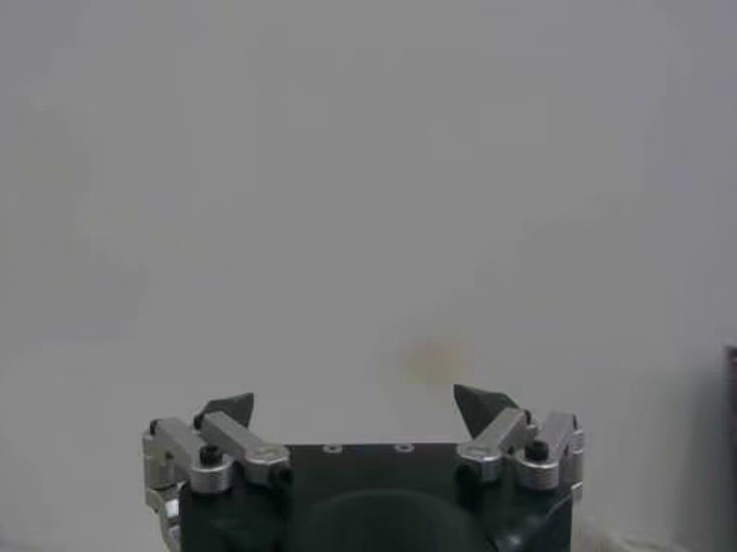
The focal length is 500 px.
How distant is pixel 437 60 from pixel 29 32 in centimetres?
56.1

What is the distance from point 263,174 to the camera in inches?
25.00

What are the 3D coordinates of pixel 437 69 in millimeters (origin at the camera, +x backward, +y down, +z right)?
(-661, -271, 90)

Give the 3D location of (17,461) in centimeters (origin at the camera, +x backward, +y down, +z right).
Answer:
(-57.8, 23.1, -43.8)

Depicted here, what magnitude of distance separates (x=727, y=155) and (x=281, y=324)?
623 mm

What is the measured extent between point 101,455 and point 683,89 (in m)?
0.89

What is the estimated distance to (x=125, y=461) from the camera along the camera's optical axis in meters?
0.59

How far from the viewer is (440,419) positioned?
622mm

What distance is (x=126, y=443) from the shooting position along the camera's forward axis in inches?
23.22

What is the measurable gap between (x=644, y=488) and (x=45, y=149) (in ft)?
2.94

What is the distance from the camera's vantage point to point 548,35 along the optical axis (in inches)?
26.49

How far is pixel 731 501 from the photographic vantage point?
0.64 m

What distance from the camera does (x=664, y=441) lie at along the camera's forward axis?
0.65 meters

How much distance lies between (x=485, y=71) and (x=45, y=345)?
681 mm

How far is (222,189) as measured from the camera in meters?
0.63

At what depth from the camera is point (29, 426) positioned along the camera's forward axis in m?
0.58

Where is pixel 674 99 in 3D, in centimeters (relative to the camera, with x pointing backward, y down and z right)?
(-68.0, -23.2, 40.2)

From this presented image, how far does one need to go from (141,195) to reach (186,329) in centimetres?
18.5
